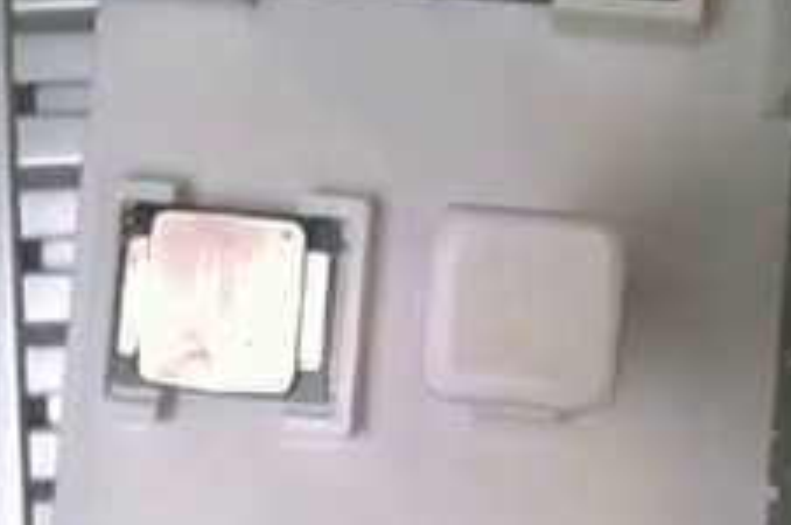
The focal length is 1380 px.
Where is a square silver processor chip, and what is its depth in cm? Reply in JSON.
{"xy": [208, 278], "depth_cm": 33.1}
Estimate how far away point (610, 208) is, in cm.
34.3
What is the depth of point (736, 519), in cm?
34.3
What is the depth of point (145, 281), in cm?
33.2
